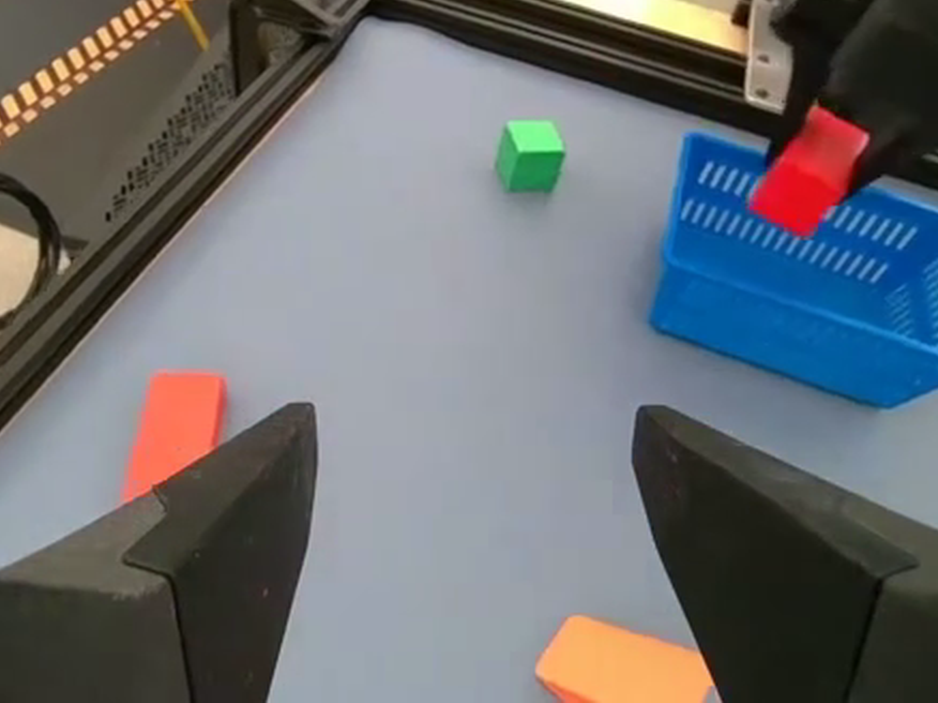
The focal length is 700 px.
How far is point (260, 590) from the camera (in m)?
0.081
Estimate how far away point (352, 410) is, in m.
0.318
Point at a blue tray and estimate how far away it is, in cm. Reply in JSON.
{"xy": [866, 286], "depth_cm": 39.7}
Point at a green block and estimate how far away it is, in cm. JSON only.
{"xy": [532, 144], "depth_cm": 40.4}
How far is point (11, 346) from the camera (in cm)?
30.1
